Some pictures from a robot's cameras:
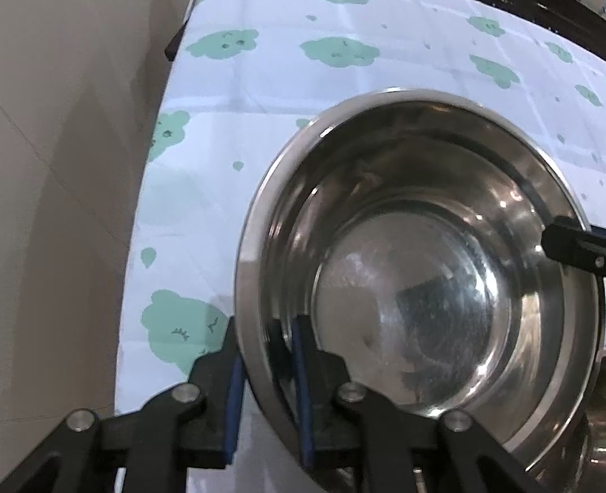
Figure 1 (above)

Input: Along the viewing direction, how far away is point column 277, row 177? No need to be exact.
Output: Point column 277, row 177 sits 119 millimeters from the camera.
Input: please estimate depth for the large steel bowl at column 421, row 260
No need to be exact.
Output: The picture puts the large steel bowl at column 421, row 260 at a depth of 174 millimeters.
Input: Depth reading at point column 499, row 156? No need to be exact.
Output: The camera sees point column 499, row 156 at a depth of 154 millimeters.
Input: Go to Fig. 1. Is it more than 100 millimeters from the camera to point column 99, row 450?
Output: No
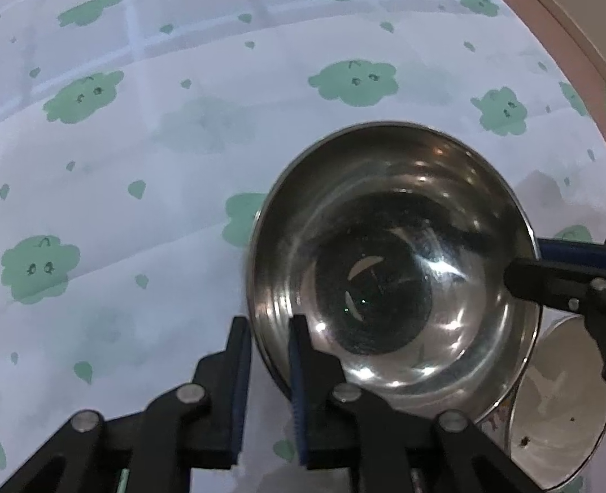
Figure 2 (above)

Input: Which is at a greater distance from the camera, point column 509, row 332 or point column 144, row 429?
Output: Between point column 509, row 332 and point column 144, row 429, the object deeper in the scene is point column 509, row 332.
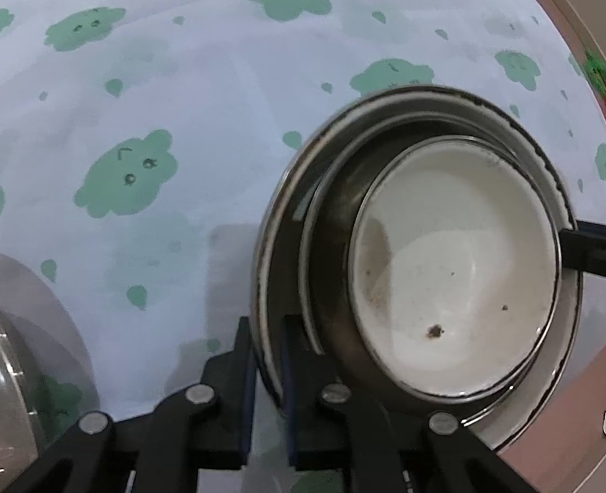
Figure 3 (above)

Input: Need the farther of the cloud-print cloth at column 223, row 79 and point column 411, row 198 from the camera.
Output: Of the cloud-print cloth at column 223, row 79 and point column 411, row 198, the one farther from the camera is the cloud-print cloth at column 223, row 79.
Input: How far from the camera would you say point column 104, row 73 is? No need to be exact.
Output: The camera sees point column 104, row 73 at a depth of 179 millimeters.
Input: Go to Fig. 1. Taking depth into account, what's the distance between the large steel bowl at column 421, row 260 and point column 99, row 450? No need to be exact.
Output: Measured in 3D, the distance from the large steel bowl at column 421, row 260 to point column 99, row 450 is 163 millimeters.
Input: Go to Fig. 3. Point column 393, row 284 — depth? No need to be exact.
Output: Looking through the camera, point column 393, row 284 is about 167 millimeters away.
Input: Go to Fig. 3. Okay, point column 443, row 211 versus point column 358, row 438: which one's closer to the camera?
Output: Depth-wise, of point column 443, row 211 and point column 358, row 438, the nearer is point column 358, row 438.
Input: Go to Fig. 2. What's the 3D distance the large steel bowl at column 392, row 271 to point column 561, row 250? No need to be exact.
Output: The straight-line distance between the large steel bowl at column 392, row 271 and point column 561, row 250 is 86 millimeters.
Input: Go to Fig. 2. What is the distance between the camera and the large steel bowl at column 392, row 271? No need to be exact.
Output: The distance between the camera and the large steel bowl at column 392, row 271 comes out to 167 millimeters.
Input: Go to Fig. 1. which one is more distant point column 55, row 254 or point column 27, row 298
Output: Seen from the camera, of point column 55, row 254 and point column 27, row 298 the further one is point column 55, row 254.
